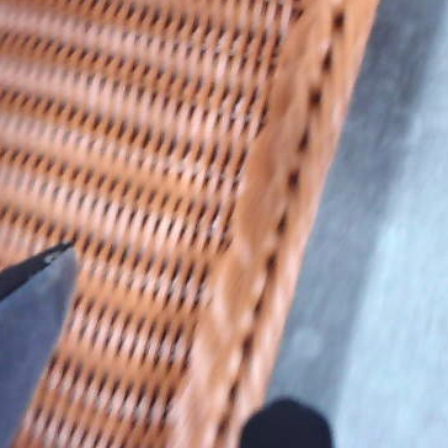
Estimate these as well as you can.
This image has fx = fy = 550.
How far away does the wicker basket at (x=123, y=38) sit from the point where this was shot? A rough figure will do. Answer in a sentence.
Its depth is about 204 millimetres.
wrist camera vertical offset from the tool axis to the wicker basket
A rough figure will do. Answer in a sentence.
Moving 37 millimetres up aligns it.
Does the end effector need a leftward or rightward shift to align with the wicker basket? Answer in a sentence.
I'm going with left.
